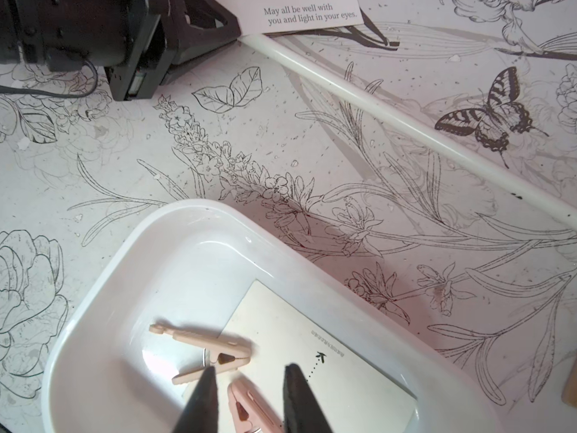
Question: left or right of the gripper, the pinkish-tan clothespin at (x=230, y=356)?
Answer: left

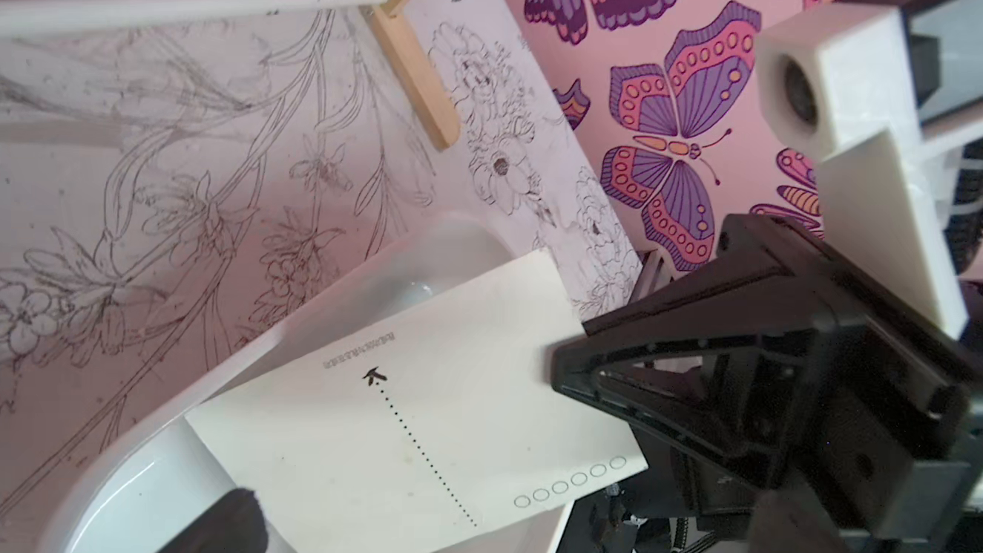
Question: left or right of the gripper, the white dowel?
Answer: left

